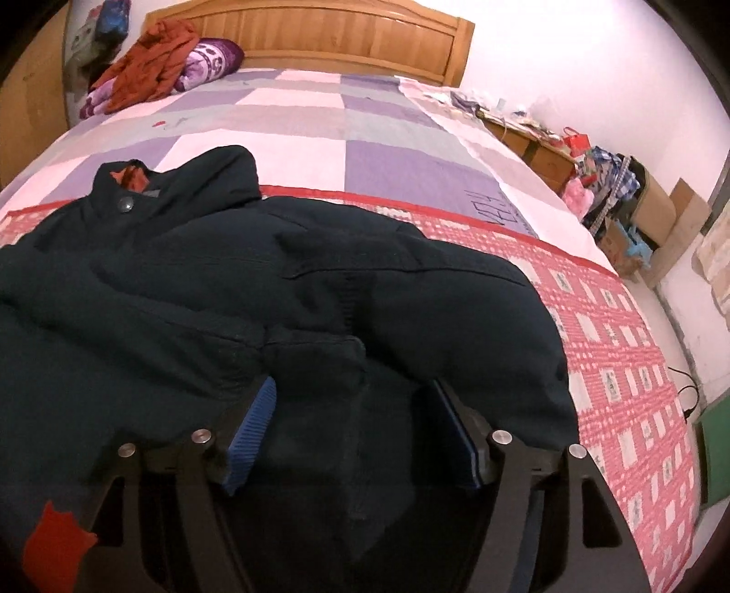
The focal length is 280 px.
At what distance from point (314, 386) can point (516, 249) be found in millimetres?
333

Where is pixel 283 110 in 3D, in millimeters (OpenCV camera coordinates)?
(-190, -505, 559)

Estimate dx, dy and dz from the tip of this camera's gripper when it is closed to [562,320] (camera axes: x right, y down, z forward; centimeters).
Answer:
(23.1, -2.5, 12.9)

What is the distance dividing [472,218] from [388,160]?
7.20 inches

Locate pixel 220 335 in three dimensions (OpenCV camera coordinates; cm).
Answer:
(-6.3, 1.1, 11.6)

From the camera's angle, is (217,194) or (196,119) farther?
(196,119)

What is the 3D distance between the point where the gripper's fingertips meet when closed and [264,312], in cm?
5.8

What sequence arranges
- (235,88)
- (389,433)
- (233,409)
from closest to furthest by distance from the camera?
(233,409), (389,433), (235,88)

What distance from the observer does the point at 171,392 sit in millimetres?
105

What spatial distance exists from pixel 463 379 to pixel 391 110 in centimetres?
92.9

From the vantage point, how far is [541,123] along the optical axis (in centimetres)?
137.3

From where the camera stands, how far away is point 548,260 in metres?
0.34

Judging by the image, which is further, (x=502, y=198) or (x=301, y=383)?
(x=502, y=198)

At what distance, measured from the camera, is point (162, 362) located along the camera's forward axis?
105 mm

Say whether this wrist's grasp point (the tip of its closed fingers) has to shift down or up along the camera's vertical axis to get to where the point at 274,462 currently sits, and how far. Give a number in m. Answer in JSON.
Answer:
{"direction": "down", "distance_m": 0.022}

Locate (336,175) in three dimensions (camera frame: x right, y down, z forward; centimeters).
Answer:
(-3.2, -18.8, 35.8)

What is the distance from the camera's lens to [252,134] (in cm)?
42.6

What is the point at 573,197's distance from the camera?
151.3cm

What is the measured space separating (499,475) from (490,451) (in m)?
0.01

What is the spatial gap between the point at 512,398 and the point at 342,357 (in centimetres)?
8.1

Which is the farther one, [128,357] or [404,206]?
[404,206]

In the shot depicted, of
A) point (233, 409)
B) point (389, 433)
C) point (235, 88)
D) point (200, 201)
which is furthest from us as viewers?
point (235, 88)

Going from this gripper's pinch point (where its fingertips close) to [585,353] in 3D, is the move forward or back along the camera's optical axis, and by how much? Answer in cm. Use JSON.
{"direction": "forward", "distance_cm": 10.6}

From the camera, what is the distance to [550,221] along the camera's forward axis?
1.518 feet

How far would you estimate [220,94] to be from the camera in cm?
68.1

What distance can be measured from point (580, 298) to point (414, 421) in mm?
350

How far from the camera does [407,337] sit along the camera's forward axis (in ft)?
0.40
